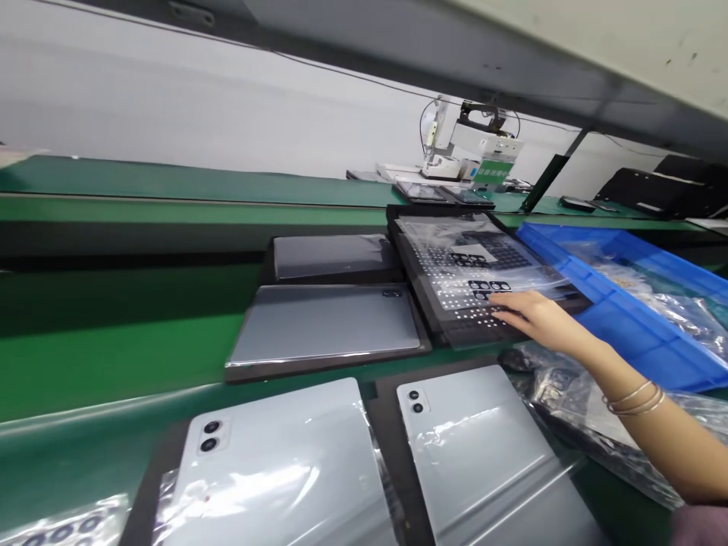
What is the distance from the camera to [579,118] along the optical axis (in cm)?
61.3

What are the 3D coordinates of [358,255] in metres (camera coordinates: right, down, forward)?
(-0.006, -0.050, 0.540)

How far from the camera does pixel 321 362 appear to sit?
34.2 cm

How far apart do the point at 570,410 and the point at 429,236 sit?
43.6 cm

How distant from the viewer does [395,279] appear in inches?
19.26

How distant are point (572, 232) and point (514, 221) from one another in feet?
1.51

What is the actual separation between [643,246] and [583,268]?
1.141 feet

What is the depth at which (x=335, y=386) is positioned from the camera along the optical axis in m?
0.31

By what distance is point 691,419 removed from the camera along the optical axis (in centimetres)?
15.9

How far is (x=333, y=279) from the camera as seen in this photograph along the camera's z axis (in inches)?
19.08

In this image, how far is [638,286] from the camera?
433 millimetres

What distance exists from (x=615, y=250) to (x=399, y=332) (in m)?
0.70

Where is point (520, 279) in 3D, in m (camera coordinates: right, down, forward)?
(0.287, 0.017, 0.392)

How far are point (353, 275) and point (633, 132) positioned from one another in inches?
44.41

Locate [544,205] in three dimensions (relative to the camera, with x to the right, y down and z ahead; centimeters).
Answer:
(95.3, -47.7, 109.4)

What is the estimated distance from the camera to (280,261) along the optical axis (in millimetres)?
511

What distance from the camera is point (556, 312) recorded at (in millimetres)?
238
